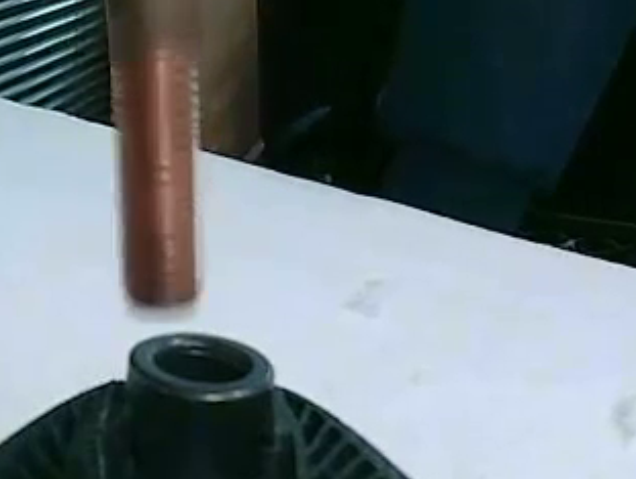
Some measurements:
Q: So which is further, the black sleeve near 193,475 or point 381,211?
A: point 381,211
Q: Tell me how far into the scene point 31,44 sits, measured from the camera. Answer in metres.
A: 1.071 m
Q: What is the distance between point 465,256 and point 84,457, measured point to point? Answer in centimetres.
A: 32.1 cm
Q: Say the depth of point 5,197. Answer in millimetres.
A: 421 mm
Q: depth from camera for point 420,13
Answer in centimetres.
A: 47.2 cm
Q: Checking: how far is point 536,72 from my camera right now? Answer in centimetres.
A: 45.7 cm
